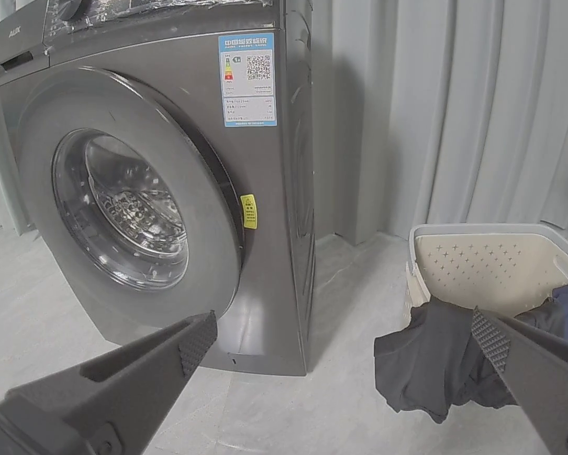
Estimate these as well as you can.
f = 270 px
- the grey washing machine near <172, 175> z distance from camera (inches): 13.3
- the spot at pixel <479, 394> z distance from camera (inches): 16.1
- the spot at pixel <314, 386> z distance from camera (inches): 24.7
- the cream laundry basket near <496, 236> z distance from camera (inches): 20.0
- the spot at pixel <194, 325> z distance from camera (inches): 4.0
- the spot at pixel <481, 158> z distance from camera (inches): 33.2
